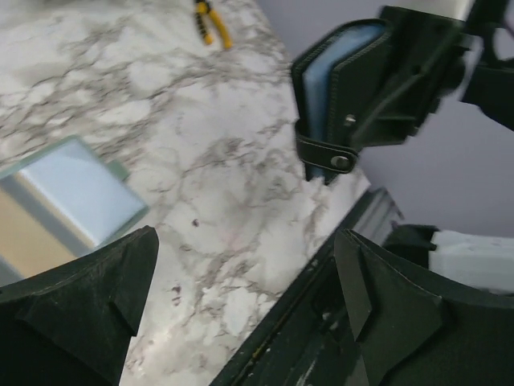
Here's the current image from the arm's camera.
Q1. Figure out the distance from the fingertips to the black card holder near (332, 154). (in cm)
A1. ~10cm.

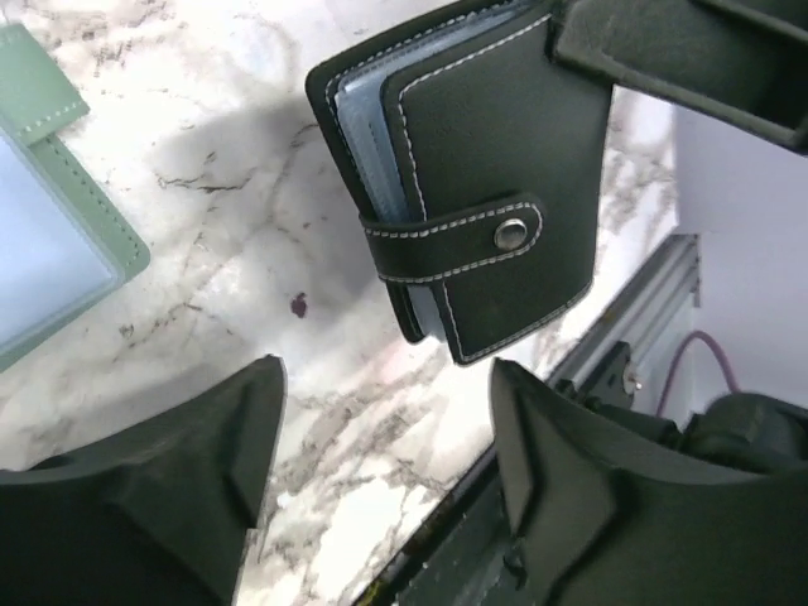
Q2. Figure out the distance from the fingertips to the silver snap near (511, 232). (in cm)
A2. ~5cm.

